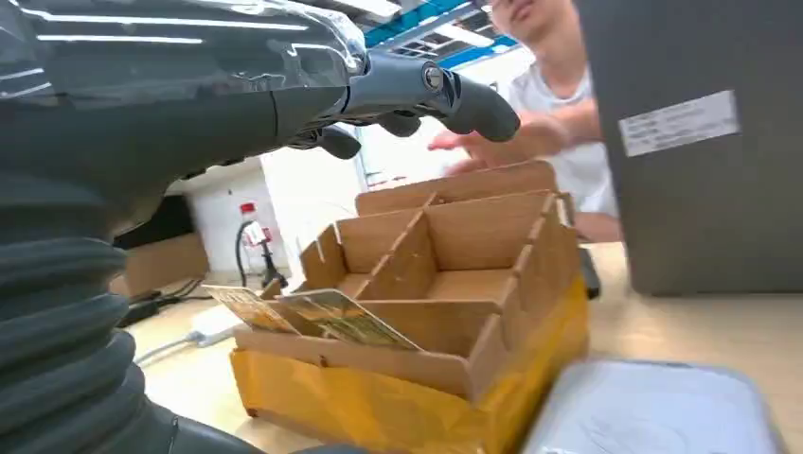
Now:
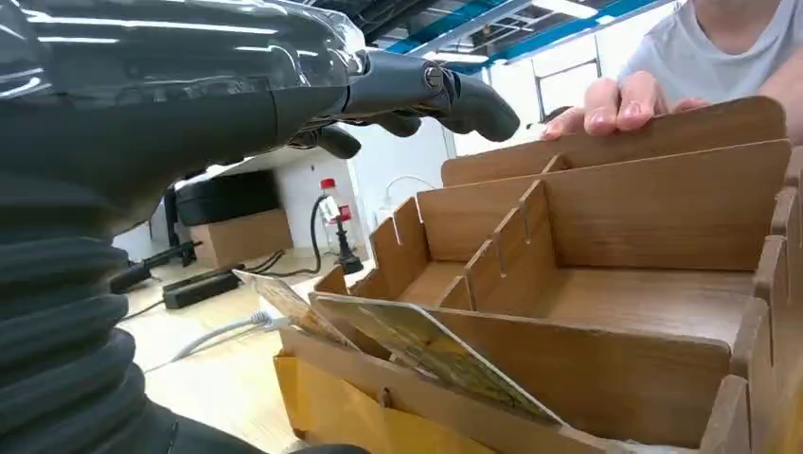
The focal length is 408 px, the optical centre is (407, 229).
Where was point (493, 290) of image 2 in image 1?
[391, 289]
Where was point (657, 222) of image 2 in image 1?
[492, 238]
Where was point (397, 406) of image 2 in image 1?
[330, 365]
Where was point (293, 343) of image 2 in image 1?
[247, 340]
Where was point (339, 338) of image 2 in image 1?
[286, 327]
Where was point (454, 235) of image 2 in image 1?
[365, 252]
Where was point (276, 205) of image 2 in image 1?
[191, 230]
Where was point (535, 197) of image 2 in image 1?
[419, 223]
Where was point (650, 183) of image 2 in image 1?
[486, 213]
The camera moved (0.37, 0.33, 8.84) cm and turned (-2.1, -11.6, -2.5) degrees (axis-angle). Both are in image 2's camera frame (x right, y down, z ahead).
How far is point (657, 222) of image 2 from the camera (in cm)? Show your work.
Same point in image 1: (492, 238)
Lens distortion: small
With the camera's turn undone = (492, 238) rotated by (2.1, 11.6, 2.5) degrees = (583, 229)
Parallax in x = 583 - 657 = -74 px
Pixels from centre = 583 - 407 = 176 px
Depth = (focal length · move right - pixels from centre · move ahead) / parallax = (408 · 0.37 - 176 · 8.84) / (-74) = (150.96 - 1555.84) / (-74) = -1404.88 / (-74) = 19.0 cm
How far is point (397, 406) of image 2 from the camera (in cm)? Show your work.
Same point in image 1: (330, 365)
Lens distortion: small
With the camera's turn undone = (330, 365) rotated by (2.1, 11.6, 2.5) degrees = (409, 345)
Parallax in y = 345 - 406 = -61 px
Pixels from centre = 345 - 229 = 116 px
Depth = (focal length · move down - pixels from centre · move ahead) / parallax = (408 · 0.33 - 116 · 8.84) / (-61) = (134.64 - 1025.44) / (-61) = -890.8 / (-61) = 14.6 cm
